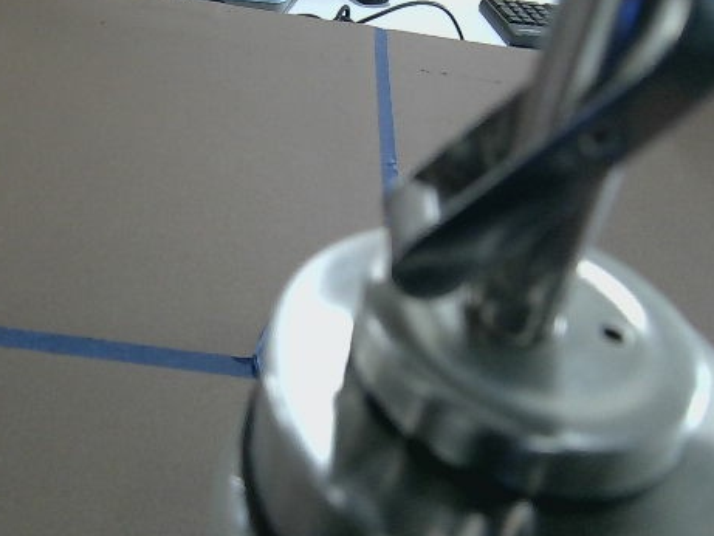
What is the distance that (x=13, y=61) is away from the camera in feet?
1.471

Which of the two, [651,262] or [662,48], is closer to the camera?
[662,48]

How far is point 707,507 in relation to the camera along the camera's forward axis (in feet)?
0.244

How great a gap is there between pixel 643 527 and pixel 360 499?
0.090ft

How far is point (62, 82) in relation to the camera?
43.8cm

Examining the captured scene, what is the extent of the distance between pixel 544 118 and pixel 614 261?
0.352 metres

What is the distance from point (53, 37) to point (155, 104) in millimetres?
117

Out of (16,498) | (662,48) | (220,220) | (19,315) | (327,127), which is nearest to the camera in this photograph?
(662,48)

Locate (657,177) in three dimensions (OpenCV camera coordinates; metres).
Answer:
(0.196, -0.060, 0.481)

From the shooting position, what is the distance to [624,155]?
0.062m

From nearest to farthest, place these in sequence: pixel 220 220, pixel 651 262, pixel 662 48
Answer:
pixel 662 48, pixel 220 220, pixel 651 262

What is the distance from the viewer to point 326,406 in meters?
0.081

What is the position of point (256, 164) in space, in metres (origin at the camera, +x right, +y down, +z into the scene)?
(-0.058, -0.059, 0.405)

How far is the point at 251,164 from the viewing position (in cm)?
40.4

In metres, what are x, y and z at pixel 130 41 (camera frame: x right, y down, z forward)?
(-0.164, -0.165, 0.503)

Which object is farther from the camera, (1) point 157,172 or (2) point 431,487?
(1) point 157,172

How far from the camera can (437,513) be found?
0.073m

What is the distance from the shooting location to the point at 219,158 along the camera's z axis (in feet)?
1.320

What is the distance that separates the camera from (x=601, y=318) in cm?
8.2

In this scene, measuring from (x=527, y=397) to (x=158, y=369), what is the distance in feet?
0.746

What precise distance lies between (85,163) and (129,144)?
31 mm

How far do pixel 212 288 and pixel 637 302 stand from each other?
0.253 m

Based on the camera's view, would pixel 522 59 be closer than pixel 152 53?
No
